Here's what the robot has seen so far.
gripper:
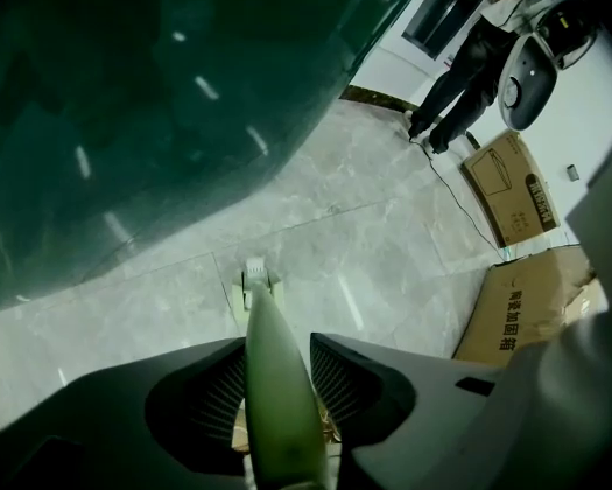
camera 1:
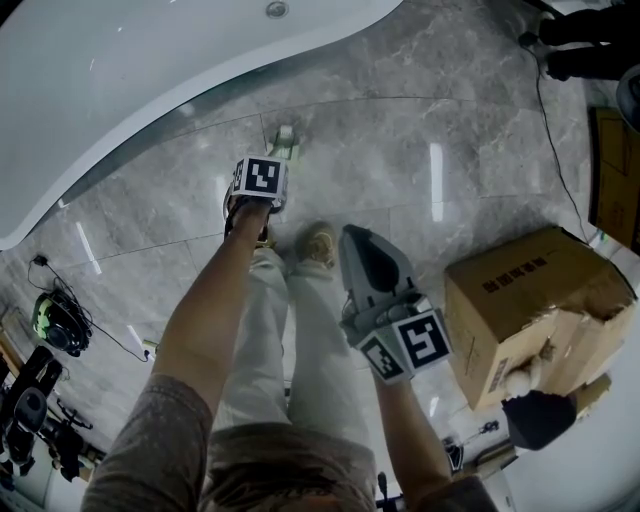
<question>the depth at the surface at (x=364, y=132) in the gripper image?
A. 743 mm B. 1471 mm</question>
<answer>A</answer>
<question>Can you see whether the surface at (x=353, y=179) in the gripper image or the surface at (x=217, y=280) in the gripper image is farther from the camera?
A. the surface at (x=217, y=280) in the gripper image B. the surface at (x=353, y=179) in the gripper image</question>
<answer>B</answer>
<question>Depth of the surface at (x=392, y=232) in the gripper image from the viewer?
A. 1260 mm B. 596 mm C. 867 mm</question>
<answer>B</answer>
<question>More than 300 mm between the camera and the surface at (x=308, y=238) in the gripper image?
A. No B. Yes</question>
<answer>B</answer>
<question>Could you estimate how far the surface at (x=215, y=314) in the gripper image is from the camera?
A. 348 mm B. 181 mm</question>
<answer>A</answer>
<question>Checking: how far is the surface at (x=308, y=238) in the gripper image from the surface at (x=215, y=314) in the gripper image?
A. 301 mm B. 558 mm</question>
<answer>A</answer>
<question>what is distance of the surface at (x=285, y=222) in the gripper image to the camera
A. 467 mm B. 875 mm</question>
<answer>A</answer>
